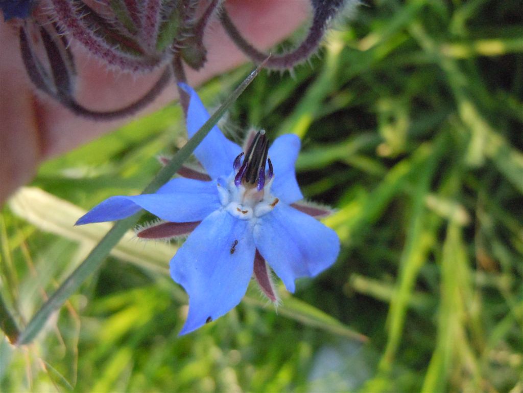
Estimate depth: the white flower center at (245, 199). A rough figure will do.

Estimated at 7 cm.

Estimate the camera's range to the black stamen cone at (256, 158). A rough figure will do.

About 7 cm from the camera.

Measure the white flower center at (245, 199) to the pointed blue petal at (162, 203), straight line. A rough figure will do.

approx 1 cm

